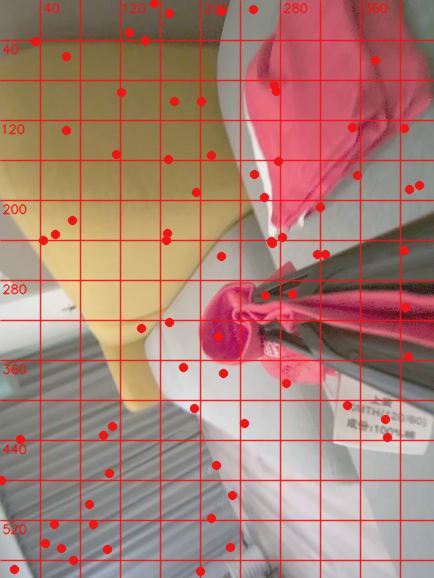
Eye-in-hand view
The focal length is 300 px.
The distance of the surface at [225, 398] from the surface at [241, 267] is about 0.43 metres.
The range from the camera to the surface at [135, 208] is 0.48 metres.
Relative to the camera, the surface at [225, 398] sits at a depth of 0.81 metres.
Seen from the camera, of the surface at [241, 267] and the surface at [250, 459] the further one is the surface at [250, 459].
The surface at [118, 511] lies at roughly 2.99 metres from the camera.
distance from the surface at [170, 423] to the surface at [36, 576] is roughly 1.88 metres
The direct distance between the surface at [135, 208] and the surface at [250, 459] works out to 2.10 metres.
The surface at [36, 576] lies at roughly 2.65 metres from the camera.
